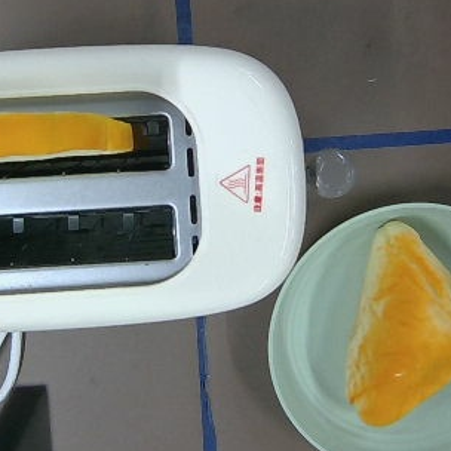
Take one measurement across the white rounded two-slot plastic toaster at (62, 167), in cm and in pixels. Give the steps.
Physical size ≈ 12.7 cm
Opposite edges: (54, 50), (73, 327)
Size in the image = √((73 - 54)² + (327 - 50)²) = 278 px
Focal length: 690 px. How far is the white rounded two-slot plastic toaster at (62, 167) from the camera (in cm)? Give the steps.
Depth = focal length · physical size / size in the image = 690 · 12.7 / 278 = 31.5 cm
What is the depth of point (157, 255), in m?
0.324
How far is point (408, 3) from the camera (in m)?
0.468
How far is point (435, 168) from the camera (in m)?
0.484
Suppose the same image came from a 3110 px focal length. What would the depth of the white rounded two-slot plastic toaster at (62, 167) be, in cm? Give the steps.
Depth = focal length · physical size / size in the image = 3110 · 12.7 / 278 = 142.1 cm
